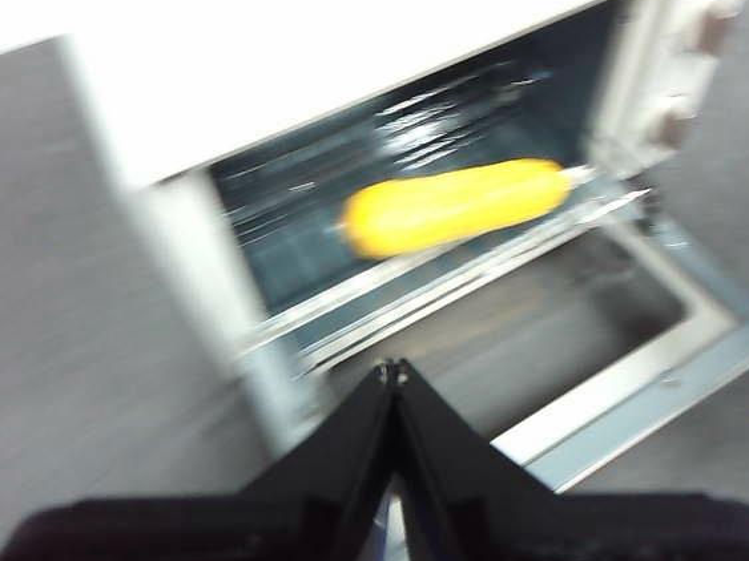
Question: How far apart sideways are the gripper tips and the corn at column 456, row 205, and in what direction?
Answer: right 3.6 cm

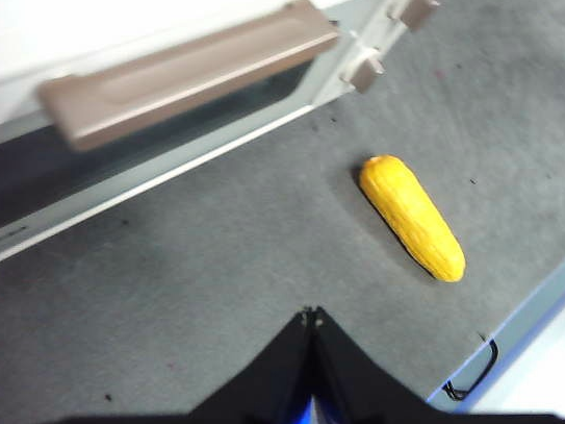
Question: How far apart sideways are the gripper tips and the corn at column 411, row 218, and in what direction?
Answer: right 8.7 cm

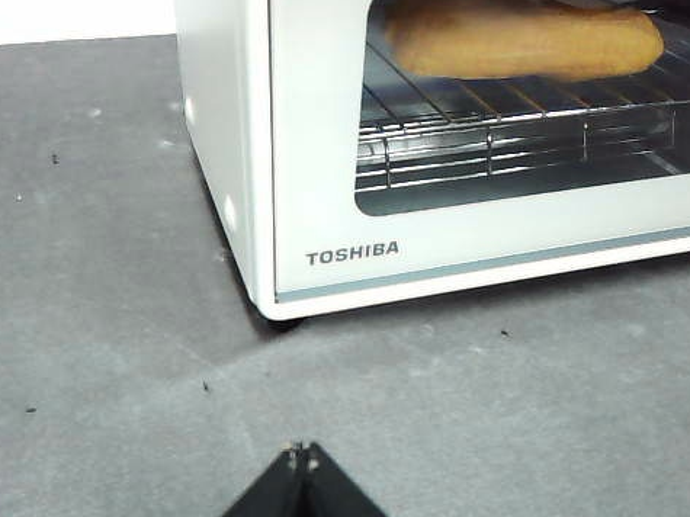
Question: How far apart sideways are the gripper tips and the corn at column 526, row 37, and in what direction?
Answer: right 9.5 cm

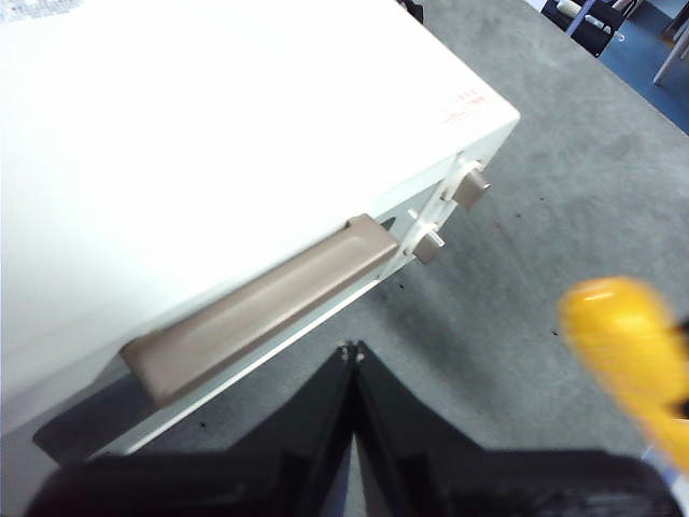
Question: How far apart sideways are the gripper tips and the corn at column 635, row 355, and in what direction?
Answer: right 13.1 cm

